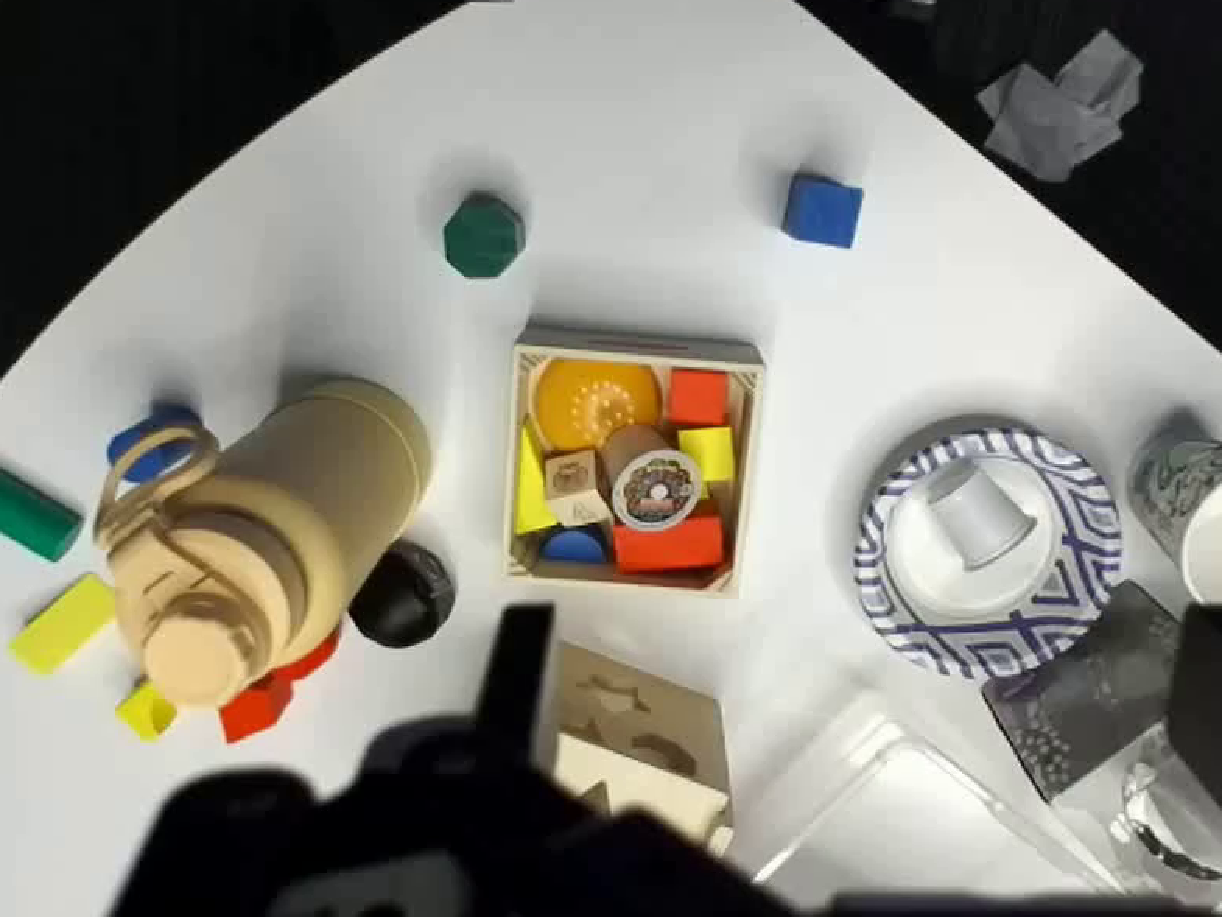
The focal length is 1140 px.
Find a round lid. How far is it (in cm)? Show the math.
Position in the image: (198, 649)
Opposite edges: (168, 698), (236, 606)
Apparent span = sqrt((236 - 168)^2 + (698 - 606)^2) = 114 px
True span: about 4.4 cm
Distance = focal length * true span / apparent span = 1140 * 4.4 / 114 = 44.0 cm
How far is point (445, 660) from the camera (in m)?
0.716
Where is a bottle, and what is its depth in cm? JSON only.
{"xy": [246, 541], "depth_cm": 44.3}
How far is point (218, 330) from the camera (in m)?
0.653
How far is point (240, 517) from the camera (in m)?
0.455
